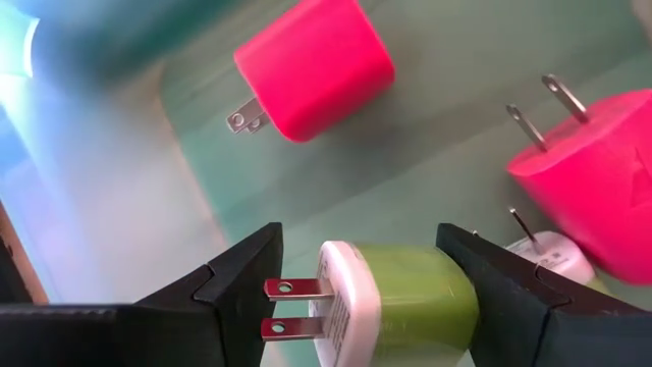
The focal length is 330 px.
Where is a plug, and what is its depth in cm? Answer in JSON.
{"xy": [316, 66], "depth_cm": 9.8}
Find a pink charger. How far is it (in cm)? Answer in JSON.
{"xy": [581, 172], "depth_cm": 8.6}
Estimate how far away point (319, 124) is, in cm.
10.8
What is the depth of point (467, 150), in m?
0.121
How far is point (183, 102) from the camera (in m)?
0.149
